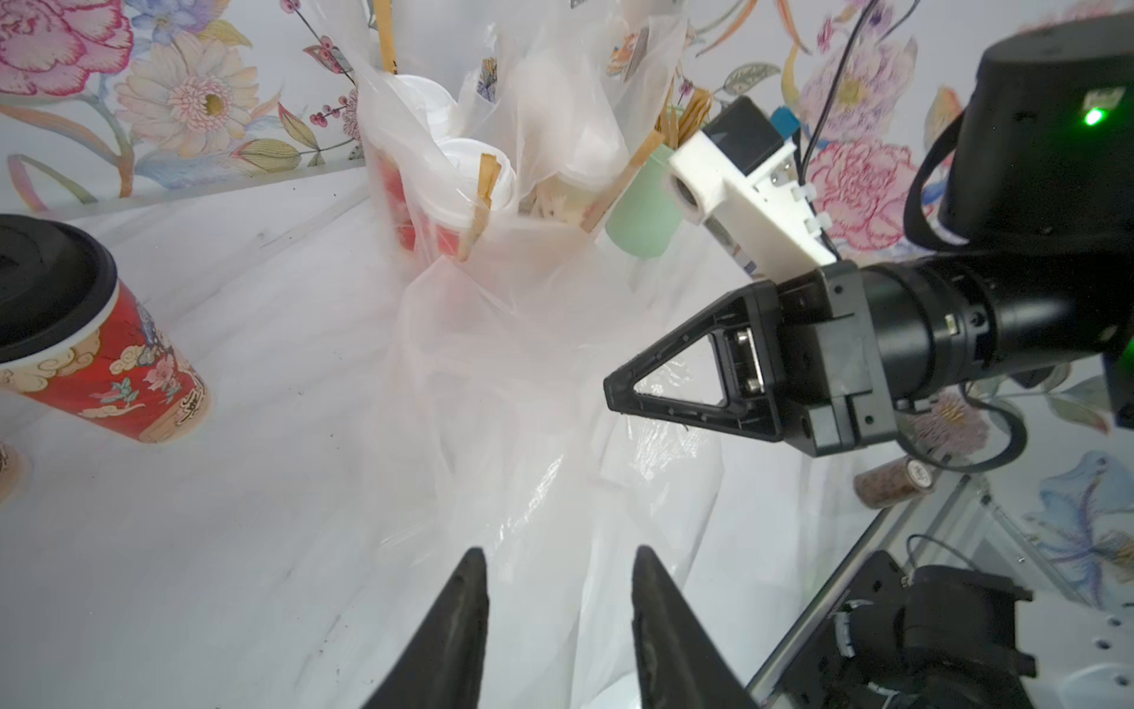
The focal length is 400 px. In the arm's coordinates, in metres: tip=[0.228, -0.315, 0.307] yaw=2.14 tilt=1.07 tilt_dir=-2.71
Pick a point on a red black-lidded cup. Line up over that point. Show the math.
Red black-lidded cup: pixel (104, 368)
Going straight down, the gripper lands at: (476, 609)
Error right in the image ~ -0.250 m
Error up in the image ~ 0.115 m
Image right, in the arm's axes = (cos(yaw), sin(yaw)) = (cos(2.14), sin(2.14)) = (-0.539, 0.842)
Image up, in the arm's axes = (-sin(yaw), cos(yaw)) = (-0.842, -0.539)
Move = error right * image right + error up * image up = -0.250 * (-0.539, 0.842) + 0.115 * (-0.842, -0.539) = (0.038, -0.272) m
New position = tip + move = (0.228, -0.315) + (0.038, -0.272) = (0.266, -0.587) m
Distance to move = sqrt(0.038**2 + (-0.272)**2) = 0.275 m
Lined up to begin with (within 0.02 m)? 0.275 >= 0.02, so no
